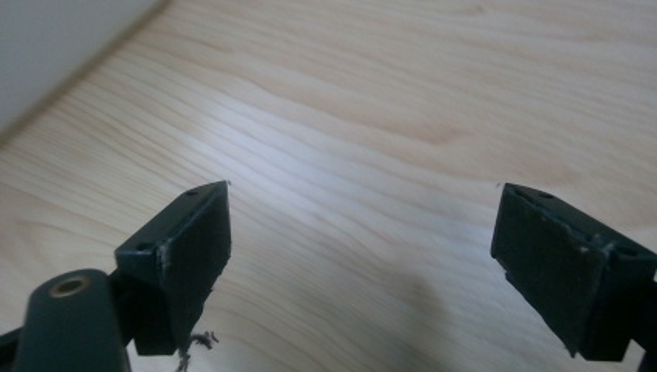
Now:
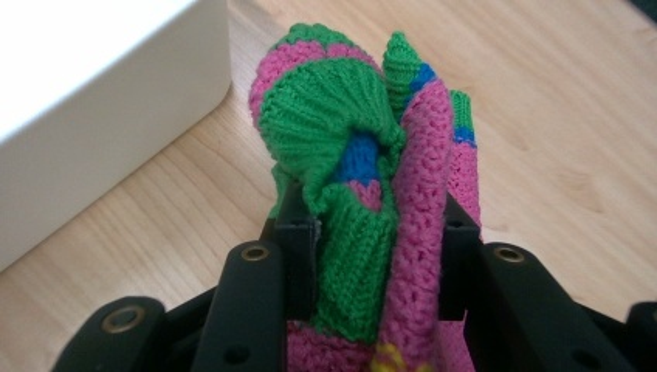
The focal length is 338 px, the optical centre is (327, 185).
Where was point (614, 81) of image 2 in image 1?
out of view
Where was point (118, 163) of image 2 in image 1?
[68, 36]
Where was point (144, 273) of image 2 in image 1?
[117, 136]
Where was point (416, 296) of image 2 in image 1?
out of view
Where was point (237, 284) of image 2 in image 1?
on the gripper
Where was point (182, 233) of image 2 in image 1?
[149, 97]
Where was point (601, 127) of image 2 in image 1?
out of view
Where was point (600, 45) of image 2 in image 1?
out of view
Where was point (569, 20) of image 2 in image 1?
out of view
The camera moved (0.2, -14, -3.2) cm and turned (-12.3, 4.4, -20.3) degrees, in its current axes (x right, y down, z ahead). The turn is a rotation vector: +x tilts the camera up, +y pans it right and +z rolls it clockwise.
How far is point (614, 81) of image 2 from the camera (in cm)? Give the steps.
Match in image 1: out of view, so can't triangulate
Depth ≈ 27.5 cm
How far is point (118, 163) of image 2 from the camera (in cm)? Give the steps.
Match in image 1: (68, 36)
Lens distortion: small
Without the rotation = (68, 36) rotated by (12.3, -4.4, 20.3) degrees = (75, -187)
Parallax in y = -187 − 163 = -350 px
Pixels from centre = -187 − 185 = -372 px
Depth = (focal length × move down − pixels from centre × move ahead) ÷ parallax = (338 × (-14) − (-372) × (-3.2)) ÷ (-350) = (-4732 − 1190.4) ÷ (-350) = -5922.4 ÷ (-350) = 16.9 cm
